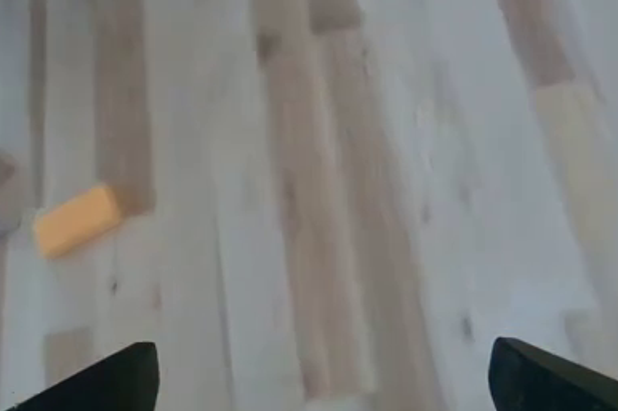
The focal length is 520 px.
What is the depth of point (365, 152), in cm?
35.1
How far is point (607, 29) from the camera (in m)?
0.34
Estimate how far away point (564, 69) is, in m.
0.34
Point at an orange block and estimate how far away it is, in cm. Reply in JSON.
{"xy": [87, 216], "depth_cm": 36.5}
